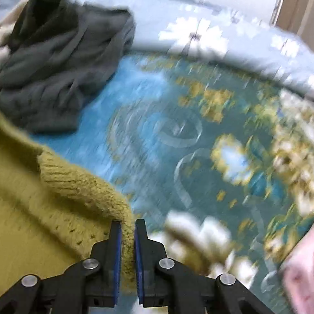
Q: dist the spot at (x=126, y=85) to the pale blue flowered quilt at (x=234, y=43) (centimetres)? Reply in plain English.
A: About 36.0 centimeters.
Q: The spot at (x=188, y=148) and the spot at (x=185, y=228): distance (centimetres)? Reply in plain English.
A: approx 12.4 centimeters
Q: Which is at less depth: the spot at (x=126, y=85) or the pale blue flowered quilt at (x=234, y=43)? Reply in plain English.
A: The spot at (x=126, y=85), by the look of it.
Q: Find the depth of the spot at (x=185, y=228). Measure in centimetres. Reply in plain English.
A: The spot at (x=185, y=228) sits about 22.8 centimeters away.
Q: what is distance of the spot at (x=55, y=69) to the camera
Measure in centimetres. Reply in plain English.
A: Approximately 28.5 centimeters.
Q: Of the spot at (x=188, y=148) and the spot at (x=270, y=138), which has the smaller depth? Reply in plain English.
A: The spot at (x=188, y=148), I think.
